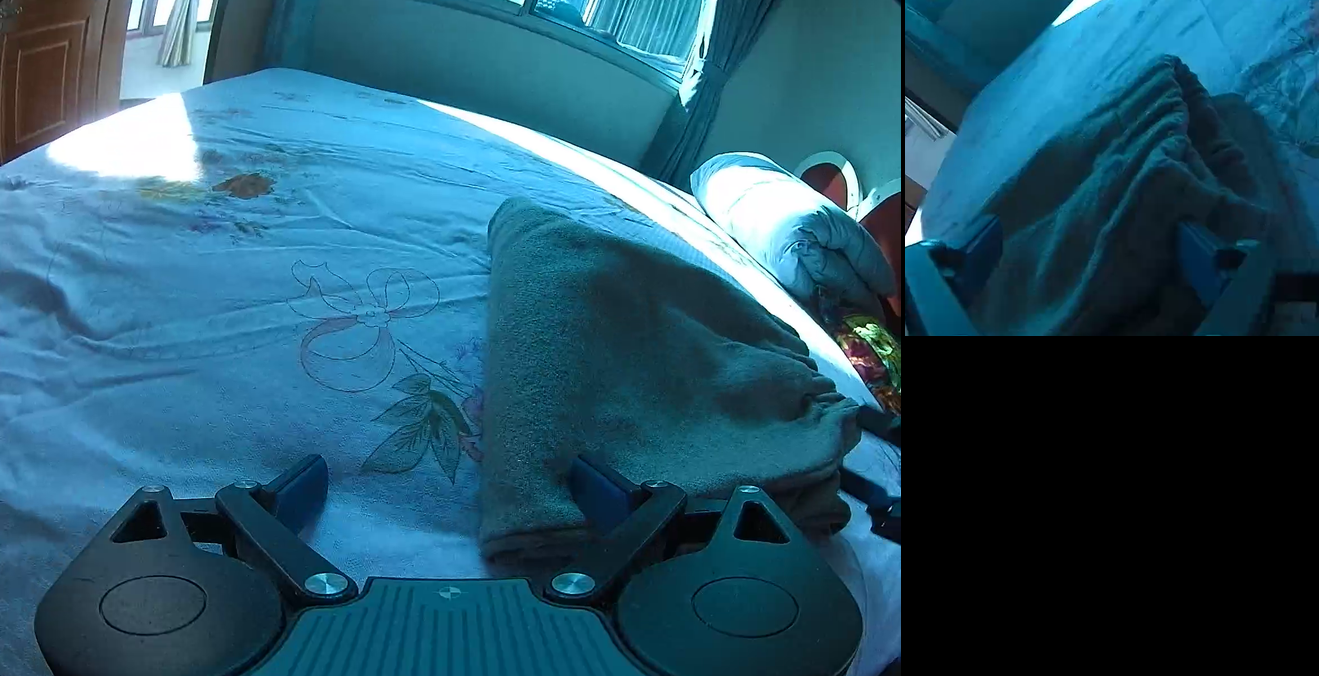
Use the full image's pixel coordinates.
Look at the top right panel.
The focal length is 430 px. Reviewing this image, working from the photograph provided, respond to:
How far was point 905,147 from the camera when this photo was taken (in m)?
3.998

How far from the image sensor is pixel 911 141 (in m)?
3.968

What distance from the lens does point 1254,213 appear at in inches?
5.78

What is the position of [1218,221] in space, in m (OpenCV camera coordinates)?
(0.037, 0.019, 0.145)

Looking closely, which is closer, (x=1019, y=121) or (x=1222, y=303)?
(x=1222, y=303)

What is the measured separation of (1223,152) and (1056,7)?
1672 mm

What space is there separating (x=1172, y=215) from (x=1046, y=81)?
680mm

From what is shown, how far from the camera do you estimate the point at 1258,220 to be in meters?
0.147

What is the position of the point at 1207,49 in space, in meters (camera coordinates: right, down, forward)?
(0.083, -0.101, 0.355)

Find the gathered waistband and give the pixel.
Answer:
[1175, 103]

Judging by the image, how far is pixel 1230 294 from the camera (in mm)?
76

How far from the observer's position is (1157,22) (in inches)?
19.67

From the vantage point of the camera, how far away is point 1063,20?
1135mm

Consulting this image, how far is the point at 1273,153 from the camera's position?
0.718ft

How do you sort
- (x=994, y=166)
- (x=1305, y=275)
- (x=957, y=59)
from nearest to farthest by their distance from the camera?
1. (x=1305, y=275)
2. (x=994, y=166)
3. (x=957, y=59)

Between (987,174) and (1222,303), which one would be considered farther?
(987,174)

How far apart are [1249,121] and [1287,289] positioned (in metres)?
0.161

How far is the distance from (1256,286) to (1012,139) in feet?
2.225
